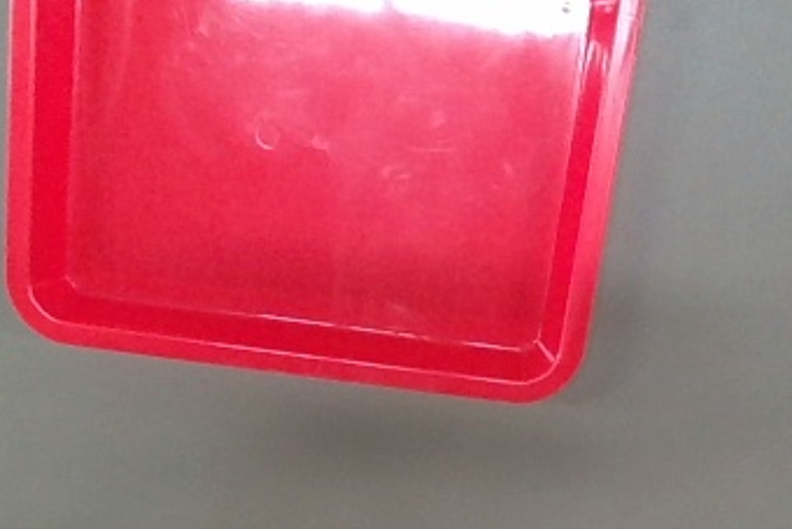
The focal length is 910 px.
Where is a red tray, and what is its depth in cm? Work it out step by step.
Location: (317, 113)
Endpoints: (9, 86), (613, 174)
Apparent size = √((613 − 9)² + (174 − 86)²) = 610 px
Real size ≈ 33.2 cm
Distance from the camera = focal length × real size ÷ apparent size = 910 × 33.2 ÷ 610 = 49.5 cm
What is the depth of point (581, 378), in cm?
55.4
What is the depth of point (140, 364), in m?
0.550
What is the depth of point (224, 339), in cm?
52.5
